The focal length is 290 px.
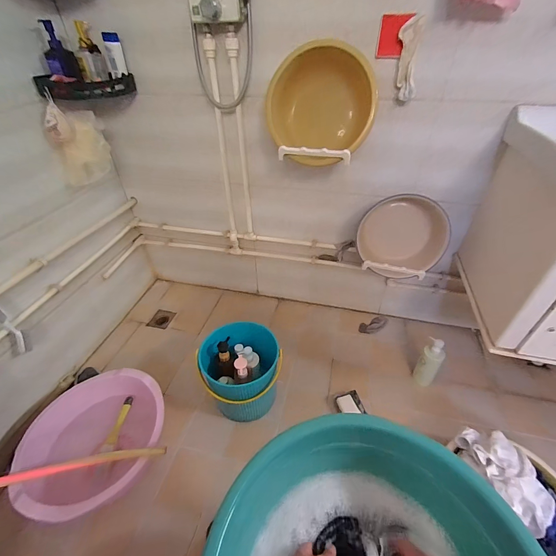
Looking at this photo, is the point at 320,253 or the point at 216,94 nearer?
the point at 216,94

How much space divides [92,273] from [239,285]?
64.0 centimetres

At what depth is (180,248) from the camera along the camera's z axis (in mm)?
1447

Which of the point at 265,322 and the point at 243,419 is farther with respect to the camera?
the point at 265,322

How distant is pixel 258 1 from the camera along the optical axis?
788mm

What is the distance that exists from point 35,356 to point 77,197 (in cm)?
57.2

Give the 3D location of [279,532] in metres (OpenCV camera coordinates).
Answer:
(0.002, 0.417, 0.478)

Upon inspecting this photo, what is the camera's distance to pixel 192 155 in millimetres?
1272

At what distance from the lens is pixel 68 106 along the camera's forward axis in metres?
0.95

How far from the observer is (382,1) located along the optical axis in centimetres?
73.0

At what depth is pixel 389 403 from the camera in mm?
1046

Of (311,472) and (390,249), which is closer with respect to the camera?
(311,472)

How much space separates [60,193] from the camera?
1.02 m

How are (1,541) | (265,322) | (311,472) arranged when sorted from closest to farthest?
(311,472) → (1,541) → (265,322)

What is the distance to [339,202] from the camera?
3.652ft

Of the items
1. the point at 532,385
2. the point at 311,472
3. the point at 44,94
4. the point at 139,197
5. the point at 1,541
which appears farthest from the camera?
the point at 139,197

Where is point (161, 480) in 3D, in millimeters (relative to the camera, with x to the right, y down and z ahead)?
(-348, 606, 870)

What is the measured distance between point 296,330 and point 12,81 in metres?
1.24

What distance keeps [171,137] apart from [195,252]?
51.8cm

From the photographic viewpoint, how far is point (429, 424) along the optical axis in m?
1.05

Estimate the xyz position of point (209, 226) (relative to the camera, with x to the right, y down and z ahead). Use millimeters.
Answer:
(-356, -267, 1510)

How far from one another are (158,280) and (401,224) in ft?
3.94

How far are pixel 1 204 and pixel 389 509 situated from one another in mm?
1247
